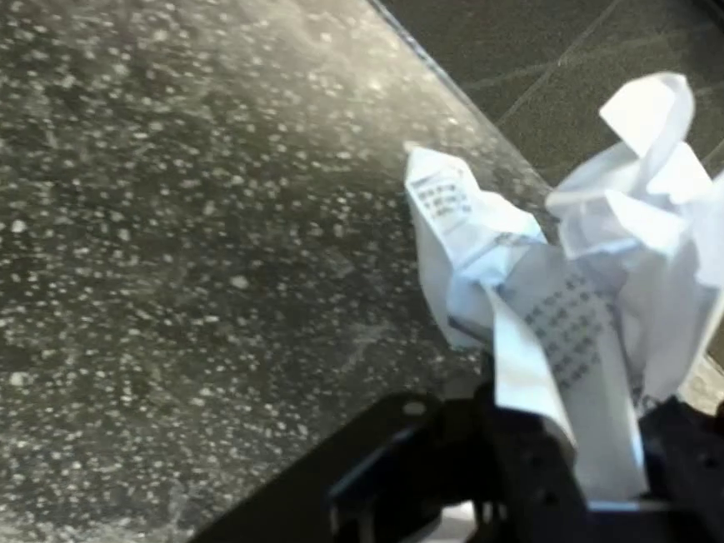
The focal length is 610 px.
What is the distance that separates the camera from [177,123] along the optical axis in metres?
0.203

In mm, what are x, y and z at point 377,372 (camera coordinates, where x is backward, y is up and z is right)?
(-217, -36, 6)

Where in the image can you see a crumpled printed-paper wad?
(572,315)

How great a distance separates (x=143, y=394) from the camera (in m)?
0.221

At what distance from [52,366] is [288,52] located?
0.131 metres

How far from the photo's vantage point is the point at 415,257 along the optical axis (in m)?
0.209

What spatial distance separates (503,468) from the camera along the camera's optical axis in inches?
3.63

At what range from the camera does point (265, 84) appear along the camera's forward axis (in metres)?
0.200

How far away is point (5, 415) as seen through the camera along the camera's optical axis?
0.223 meters

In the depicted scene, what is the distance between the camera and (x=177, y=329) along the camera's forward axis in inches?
8.49

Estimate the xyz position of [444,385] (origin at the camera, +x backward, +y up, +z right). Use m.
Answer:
(-0.216, -0.041, 0.030)

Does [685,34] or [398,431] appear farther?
[685,34]

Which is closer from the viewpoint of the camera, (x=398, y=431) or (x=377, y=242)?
(x=398, y=431)

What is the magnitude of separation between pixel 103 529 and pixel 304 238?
12.9 cm

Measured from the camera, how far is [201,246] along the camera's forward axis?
210mm

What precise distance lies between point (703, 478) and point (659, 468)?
1.6 centimetres

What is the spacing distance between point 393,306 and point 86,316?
0.337 ft

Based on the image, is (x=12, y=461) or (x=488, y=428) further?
(x=12, y=461)
